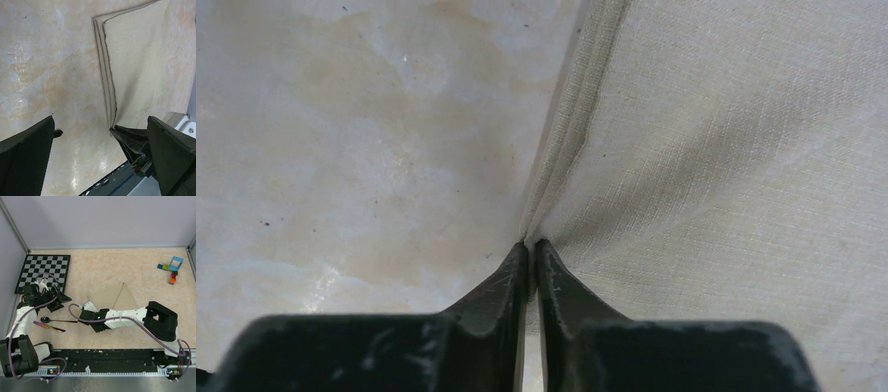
| the napkin located at (727,164) depth from viewpoint | 0.150 metres. |
| the spot at pixel (223,266) distance to camera | 0.133 metres. |
| the spot at pixel (797,223) or the spot at pixel (340,205) farther away | The spot at pixel (797,223). |
| closer one (the spot at pixel (460,214), the spot at pixel (825,369)) | The spot at pixel (460,214). |
| the spot at pixel (459,207) depth estimate | 0.139 metres. |
| the spot at pixel (723,190) range from camera | 0.155 metres. |
